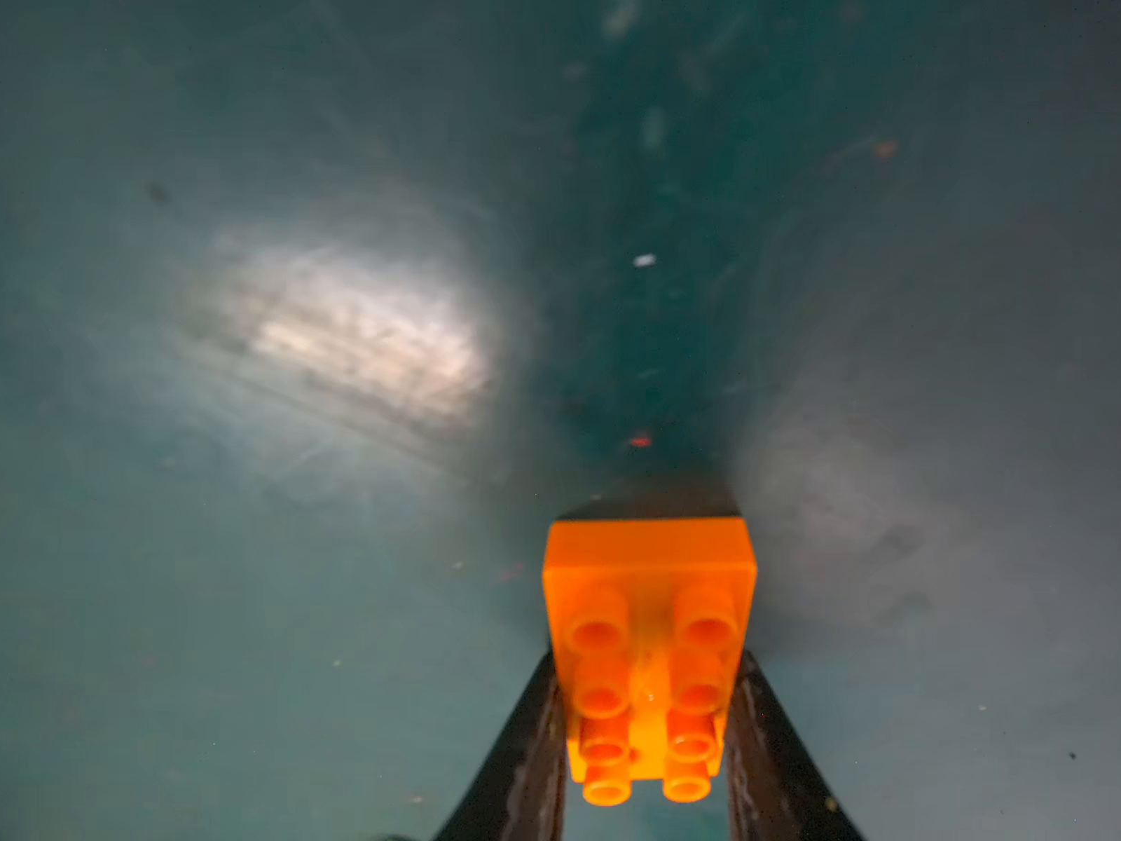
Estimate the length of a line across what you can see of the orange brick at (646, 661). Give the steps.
Actual span ≈ 3.0 cm
Edge pixels: (556, 664), (738, 659)
Span in the image = sqrt((738 - 556)^2 + (664 - 659)^2) = 182 px
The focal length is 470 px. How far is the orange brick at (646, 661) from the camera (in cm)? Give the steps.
Distance = focal length * actual span / span in the image = 470 * 3.0 / 182 = 7.7 cm
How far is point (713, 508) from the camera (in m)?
0.081
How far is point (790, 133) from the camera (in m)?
0.054
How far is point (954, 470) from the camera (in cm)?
8.1
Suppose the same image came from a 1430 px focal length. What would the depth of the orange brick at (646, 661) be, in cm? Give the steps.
Distance = focal length * actual span / span in the image = 1430 * 3.0 / 182 = 23.6 cm
